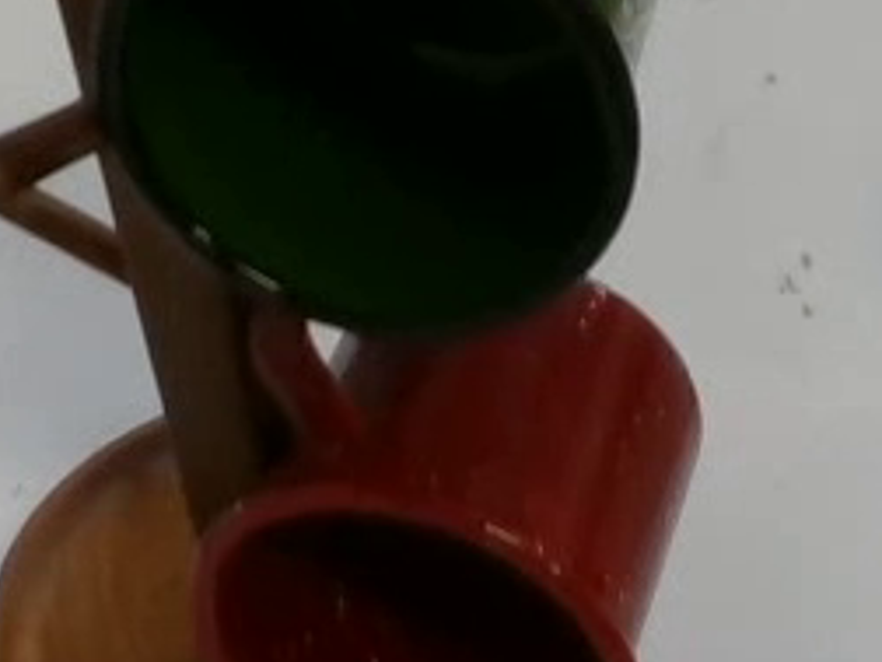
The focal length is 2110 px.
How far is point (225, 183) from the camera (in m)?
0.370
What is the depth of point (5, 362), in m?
0.623
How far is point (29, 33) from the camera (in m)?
0.723
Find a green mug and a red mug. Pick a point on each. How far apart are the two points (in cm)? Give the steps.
Green mug: at (369, 36), depth ≈ 40.3 cm
Red mug: at (470, 450), depth ≈ 42.2 cm
Gap in the image plane ≈ 8.2 cm
Depth gap = 42.2 − 40.3 = 1.9 cm
Total distance = √(gap in the image plane² + depth gap²) = √(8.2² + 1.9²) = 8.4 cm
